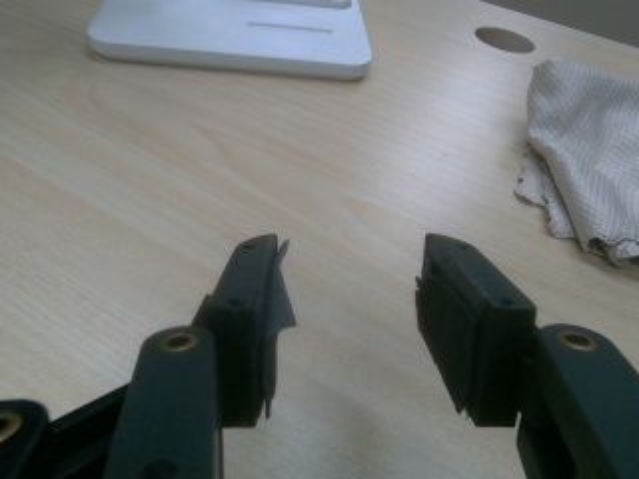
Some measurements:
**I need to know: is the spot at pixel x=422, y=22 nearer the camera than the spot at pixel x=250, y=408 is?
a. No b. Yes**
a

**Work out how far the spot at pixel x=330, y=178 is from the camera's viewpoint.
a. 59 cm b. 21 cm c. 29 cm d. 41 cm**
b

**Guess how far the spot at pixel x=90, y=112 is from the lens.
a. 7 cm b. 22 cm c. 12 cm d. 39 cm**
b

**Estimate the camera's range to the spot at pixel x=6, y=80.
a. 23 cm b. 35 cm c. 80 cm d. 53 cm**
a

